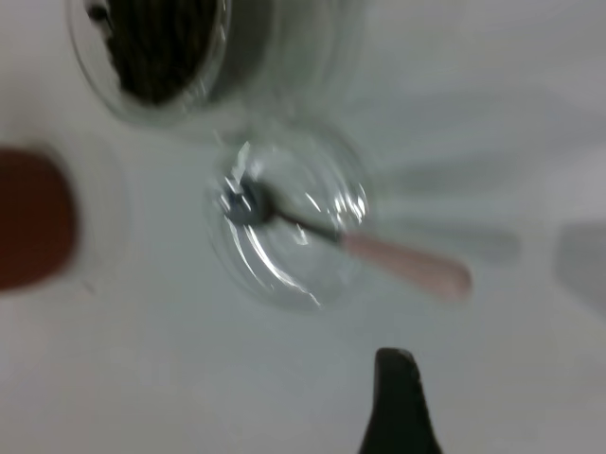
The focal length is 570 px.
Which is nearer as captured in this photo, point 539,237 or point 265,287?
point 539,237

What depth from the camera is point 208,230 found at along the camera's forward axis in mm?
326

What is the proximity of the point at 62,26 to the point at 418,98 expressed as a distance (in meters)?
0.242

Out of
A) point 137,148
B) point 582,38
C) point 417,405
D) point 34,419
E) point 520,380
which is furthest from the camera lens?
point 34,419

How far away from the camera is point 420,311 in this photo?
0.261 metres

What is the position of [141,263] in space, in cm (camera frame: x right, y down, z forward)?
(-9.8, 2.0, 36.3)

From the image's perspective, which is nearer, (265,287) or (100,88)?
(265,287)

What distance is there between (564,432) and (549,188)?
98 millimetres

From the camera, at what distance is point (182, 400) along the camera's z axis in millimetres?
364

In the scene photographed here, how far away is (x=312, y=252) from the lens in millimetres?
289

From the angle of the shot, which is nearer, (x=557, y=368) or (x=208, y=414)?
(x=557, y=368)

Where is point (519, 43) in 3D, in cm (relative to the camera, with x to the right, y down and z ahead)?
(8.4, -7.2, 22.2)

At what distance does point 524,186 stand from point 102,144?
0.254 metres

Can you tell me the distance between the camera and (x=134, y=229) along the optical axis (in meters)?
0.361

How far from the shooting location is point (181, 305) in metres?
0.350

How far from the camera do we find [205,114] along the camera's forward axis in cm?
31.2

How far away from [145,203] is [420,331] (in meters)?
0.184

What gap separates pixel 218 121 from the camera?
308mm

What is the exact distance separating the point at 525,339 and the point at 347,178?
0.103m

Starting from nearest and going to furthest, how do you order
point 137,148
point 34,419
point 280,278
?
point 280,278
point 137,148
point 34,419

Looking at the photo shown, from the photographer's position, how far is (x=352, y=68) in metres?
0.261

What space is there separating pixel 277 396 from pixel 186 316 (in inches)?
2.98

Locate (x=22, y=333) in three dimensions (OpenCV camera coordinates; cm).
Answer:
(-21.8, 8.0, 45.9)
